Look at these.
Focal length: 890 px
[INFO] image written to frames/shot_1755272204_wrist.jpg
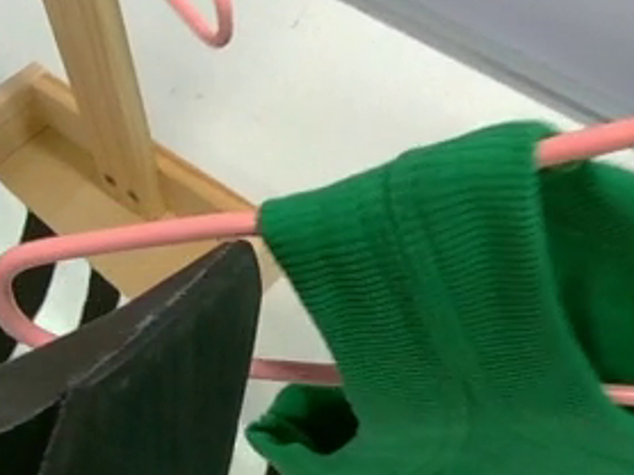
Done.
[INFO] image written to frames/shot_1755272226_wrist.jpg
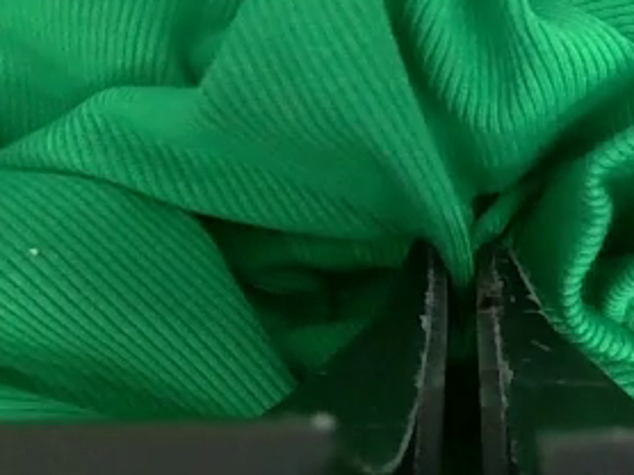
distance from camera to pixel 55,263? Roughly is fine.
13 centimeters.
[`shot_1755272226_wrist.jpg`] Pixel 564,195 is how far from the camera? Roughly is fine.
12 centimeters.
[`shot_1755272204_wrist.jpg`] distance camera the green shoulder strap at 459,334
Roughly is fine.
17 centimeters.
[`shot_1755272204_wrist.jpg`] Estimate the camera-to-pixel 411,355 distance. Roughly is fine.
17 centimeters.
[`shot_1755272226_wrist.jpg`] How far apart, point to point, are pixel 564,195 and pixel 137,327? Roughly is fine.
6 centimeters.
